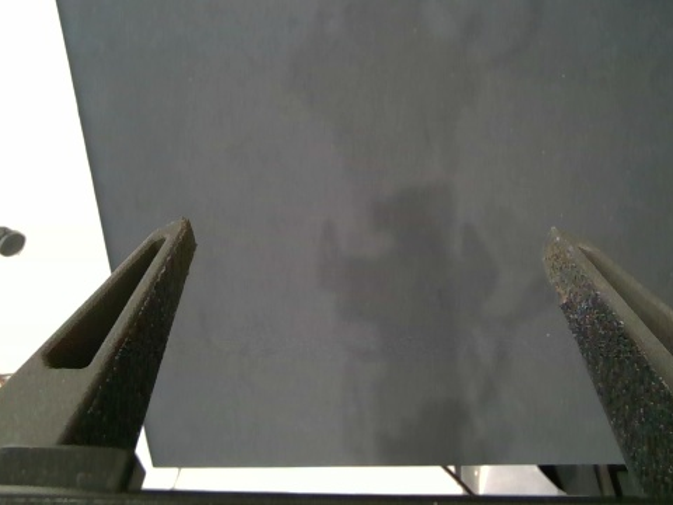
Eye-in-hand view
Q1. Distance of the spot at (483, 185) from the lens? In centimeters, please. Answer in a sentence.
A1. The distance from the camera to the spot at (483, 185) is 33.5 cm.

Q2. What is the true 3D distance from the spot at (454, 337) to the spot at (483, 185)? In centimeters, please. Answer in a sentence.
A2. distance from the spot at (454, 337) to the spot at (483, 185) is roughly 11.8 cm

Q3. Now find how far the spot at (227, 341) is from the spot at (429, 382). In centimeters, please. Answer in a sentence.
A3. The direct distance between the spot at (429, 382) and the spot at (227, 341) works out to 17.1 cm.

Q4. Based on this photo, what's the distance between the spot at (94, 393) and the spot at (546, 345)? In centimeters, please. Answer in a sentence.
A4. The distance from the spot at (94, 393) to the spot at (546, 345) is 34.1 cm.

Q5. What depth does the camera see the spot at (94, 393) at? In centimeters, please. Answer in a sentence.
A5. The spot at (94, 393) appears at a camera distance of 7.1 cm.

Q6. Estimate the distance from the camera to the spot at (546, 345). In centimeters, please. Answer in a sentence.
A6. The spot at (546, 345) is at a depth of 34.5 cm.

